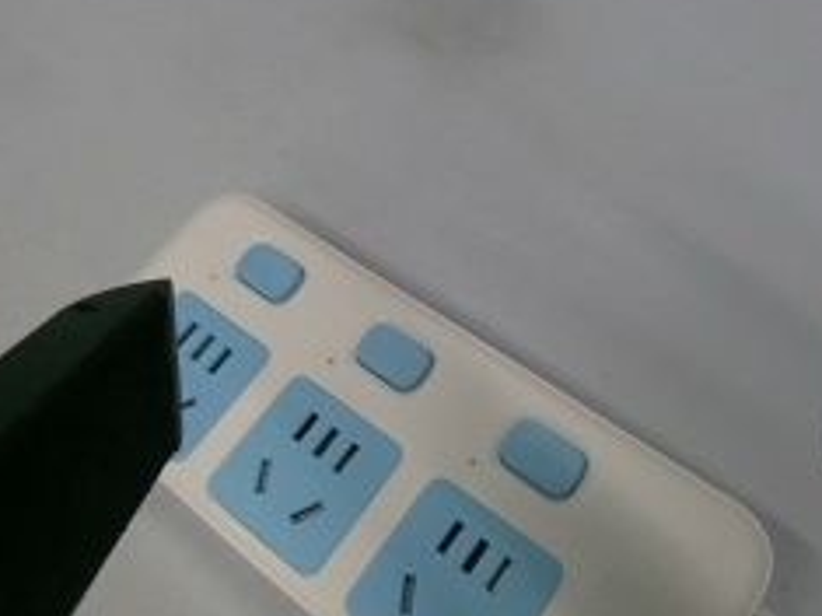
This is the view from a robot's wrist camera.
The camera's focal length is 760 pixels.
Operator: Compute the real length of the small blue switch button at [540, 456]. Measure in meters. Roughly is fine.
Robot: about 0.02 meters
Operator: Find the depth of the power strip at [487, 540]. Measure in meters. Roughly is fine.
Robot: about 0.16 meters
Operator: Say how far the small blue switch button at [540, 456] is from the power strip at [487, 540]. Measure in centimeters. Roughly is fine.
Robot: about 2 centimeters
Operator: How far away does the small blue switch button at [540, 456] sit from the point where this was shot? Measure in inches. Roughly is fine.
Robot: about 6 inches
